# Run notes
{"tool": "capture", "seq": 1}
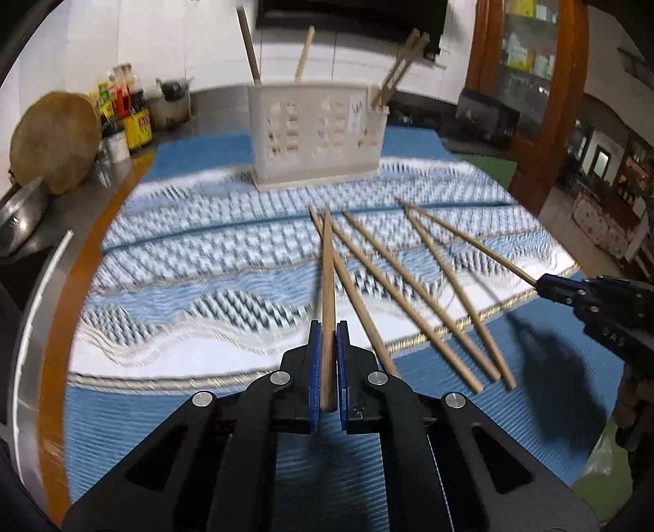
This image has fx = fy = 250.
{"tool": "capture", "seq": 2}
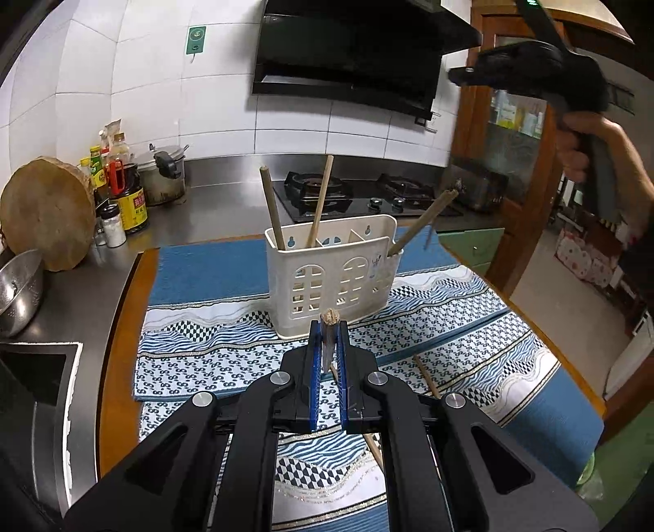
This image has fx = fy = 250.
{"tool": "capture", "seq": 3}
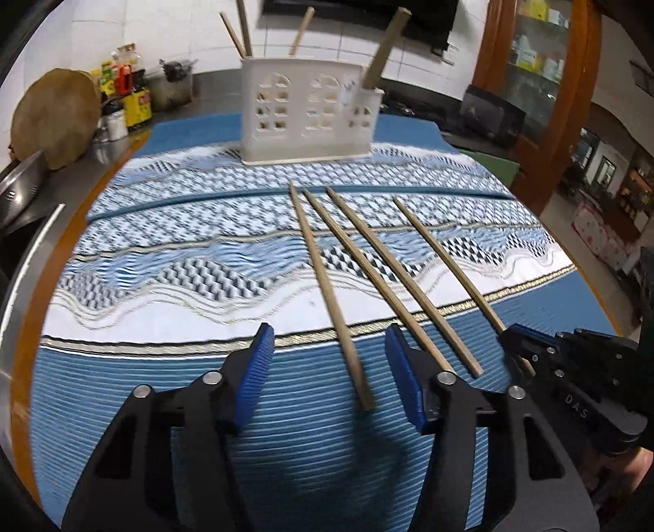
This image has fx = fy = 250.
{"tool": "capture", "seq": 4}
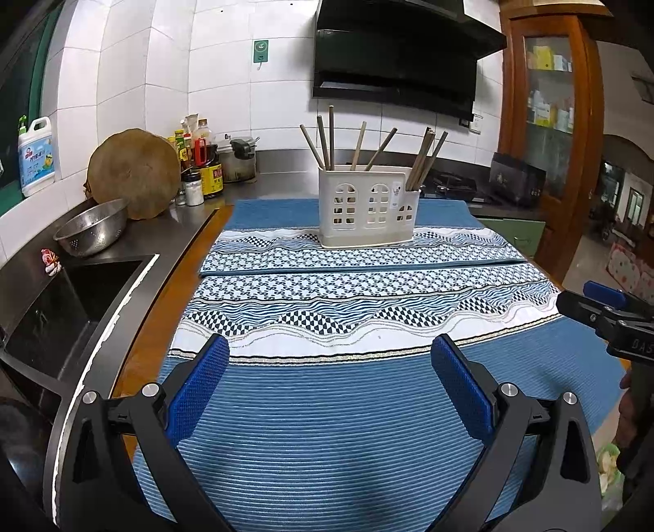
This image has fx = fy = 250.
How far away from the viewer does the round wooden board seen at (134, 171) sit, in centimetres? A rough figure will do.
57 centimetres

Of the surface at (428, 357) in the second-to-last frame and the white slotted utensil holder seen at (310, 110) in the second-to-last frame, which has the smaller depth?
the surface at (428, 357) in the second-to-last frame

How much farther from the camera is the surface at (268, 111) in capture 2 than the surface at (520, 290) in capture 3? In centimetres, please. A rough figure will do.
68 centimetres

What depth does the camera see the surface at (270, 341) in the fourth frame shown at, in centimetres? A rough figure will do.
28 centimetres

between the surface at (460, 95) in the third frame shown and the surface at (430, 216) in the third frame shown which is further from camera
the surface at (460, 95) in the third frame shown

